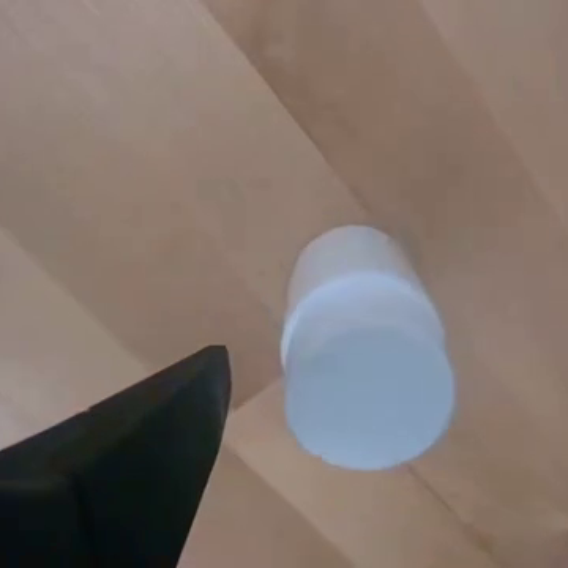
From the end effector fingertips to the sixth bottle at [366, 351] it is 2 centimeters.
